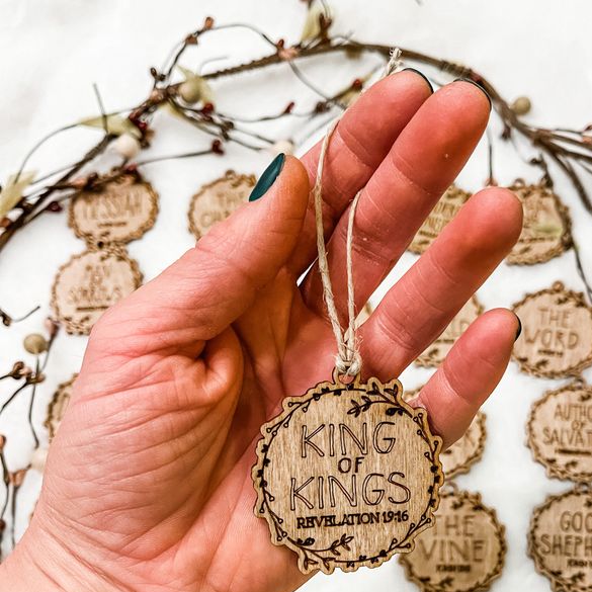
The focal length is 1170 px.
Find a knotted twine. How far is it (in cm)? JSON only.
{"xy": [340, 334], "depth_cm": 39.9}
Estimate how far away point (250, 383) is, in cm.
43.3
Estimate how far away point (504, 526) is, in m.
0.502
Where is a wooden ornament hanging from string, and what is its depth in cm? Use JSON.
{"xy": [346, 452], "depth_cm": 39.3}
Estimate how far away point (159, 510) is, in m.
0.409
